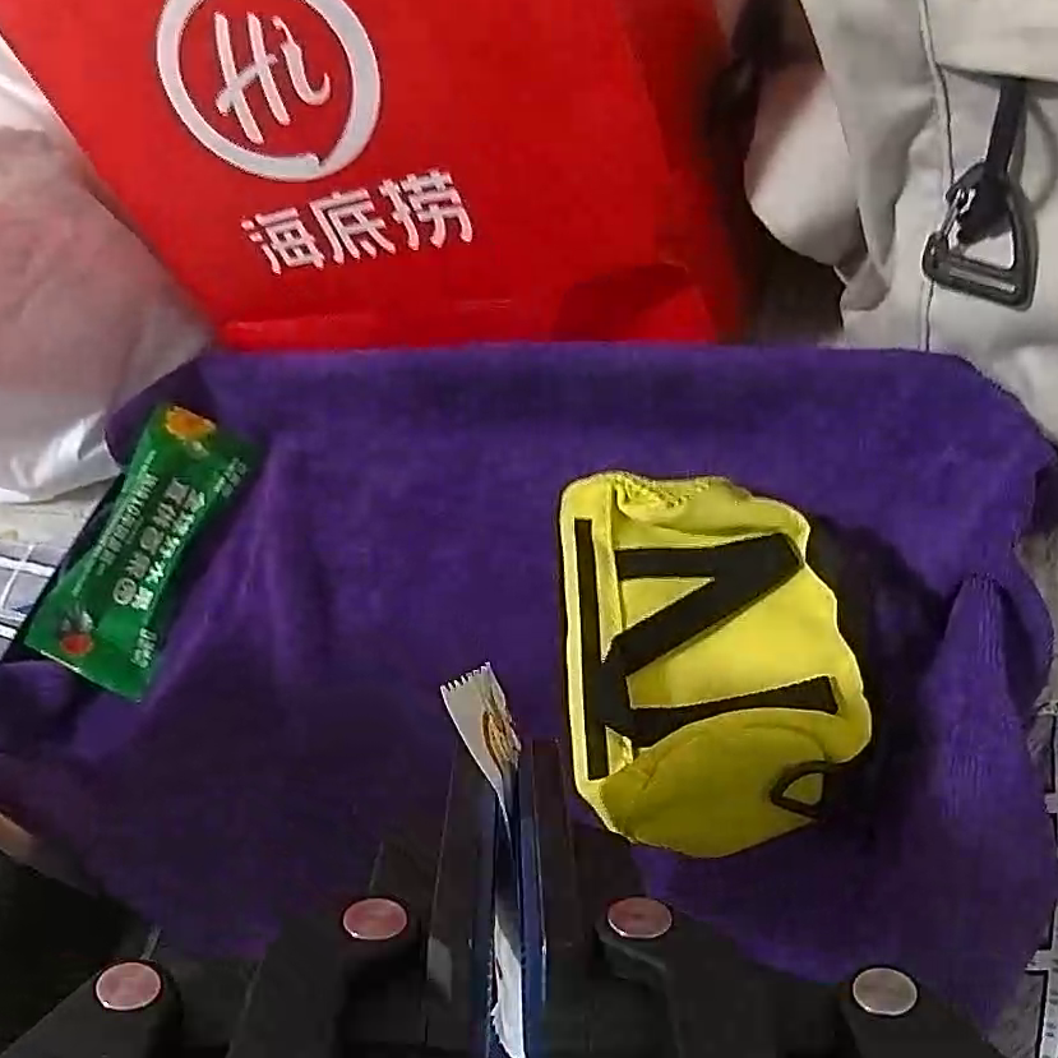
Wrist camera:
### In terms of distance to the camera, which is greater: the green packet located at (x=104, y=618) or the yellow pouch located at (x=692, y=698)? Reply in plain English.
That would be the green packet.

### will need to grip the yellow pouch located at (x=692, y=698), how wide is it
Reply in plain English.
The yellow pouch located at (x=692, y=698): about 74 mm.

